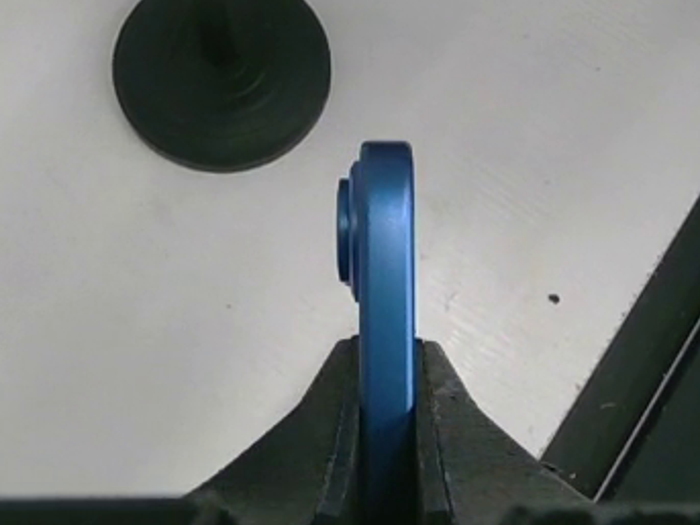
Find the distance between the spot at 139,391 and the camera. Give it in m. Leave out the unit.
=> 0.390
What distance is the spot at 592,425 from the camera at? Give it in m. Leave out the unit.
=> 0.392
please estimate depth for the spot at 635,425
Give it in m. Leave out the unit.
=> 0.392
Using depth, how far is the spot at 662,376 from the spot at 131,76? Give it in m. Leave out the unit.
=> 0.309
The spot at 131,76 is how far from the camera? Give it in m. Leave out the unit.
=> 0.412
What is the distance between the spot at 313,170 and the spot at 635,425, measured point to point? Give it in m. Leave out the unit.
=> 0.208
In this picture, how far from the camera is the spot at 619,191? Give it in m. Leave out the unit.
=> 0.417
